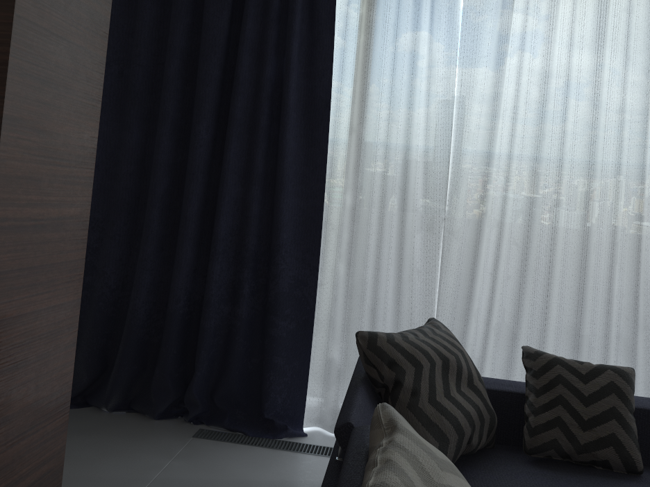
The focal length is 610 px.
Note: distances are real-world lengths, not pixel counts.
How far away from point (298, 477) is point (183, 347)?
3.00 feet

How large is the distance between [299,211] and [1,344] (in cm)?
166

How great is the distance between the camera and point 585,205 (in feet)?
9.46

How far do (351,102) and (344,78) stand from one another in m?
0.12

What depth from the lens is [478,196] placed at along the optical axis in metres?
2.96

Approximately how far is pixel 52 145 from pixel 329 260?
1.67 m

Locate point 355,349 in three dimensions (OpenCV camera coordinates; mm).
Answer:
(152, 527, 3136)

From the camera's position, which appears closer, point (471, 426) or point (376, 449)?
point (376, 449)

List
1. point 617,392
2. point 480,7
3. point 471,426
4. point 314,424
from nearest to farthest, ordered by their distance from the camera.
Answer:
point 471,426
point 617,392
point 480,7
point 314,424

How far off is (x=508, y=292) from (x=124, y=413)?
78.9 inches

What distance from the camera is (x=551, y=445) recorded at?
2168 millimetres

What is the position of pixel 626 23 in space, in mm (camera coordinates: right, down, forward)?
(1447, -1053, 2829)

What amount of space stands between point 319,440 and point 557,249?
147 cm

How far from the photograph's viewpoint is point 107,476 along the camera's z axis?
2.52 meters

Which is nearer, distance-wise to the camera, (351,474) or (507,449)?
(351,474)

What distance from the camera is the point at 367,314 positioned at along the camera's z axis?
10.2ft

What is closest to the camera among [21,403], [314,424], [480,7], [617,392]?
[21,403]

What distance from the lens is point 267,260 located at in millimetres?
3133

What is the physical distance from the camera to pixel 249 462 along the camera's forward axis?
2.76 metres

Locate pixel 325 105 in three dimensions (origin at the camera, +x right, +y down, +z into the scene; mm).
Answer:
(2, -687, 2998)

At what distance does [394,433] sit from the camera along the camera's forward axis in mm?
1332

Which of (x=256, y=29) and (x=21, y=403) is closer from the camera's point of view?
(x=21, y=403)

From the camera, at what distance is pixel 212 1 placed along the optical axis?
3002 millimetres
